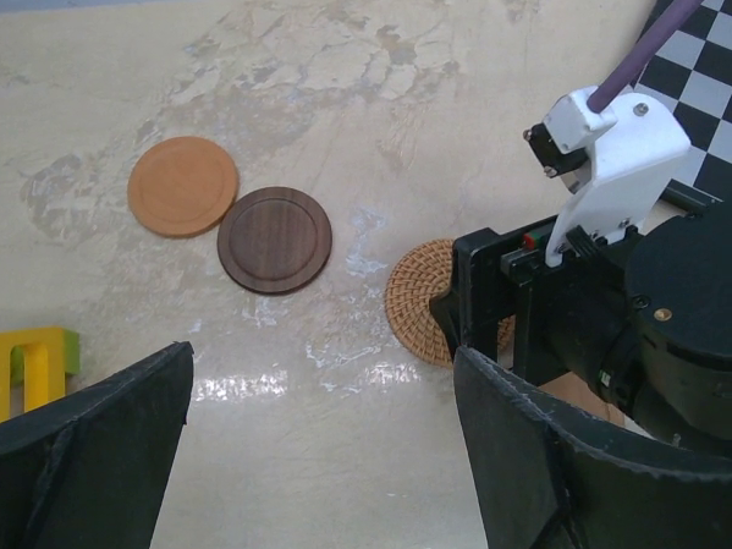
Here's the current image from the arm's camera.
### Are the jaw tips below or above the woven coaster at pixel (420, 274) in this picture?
below

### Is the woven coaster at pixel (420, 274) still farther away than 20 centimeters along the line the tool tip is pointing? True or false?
false

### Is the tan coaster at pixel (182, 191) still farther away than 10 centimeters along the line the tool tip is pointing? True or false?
true

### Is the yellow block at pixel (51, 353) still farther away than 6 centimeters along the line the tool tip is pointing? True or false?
true

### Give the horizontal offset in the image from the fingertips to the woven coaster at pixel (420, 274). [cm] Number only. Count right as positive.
+6.4

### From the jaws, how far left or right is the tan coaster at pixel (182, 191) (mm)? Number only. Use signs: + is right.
-125

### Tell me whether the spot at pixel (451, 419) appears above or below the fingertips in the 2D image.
below

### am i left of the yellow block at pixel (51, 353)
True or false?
false

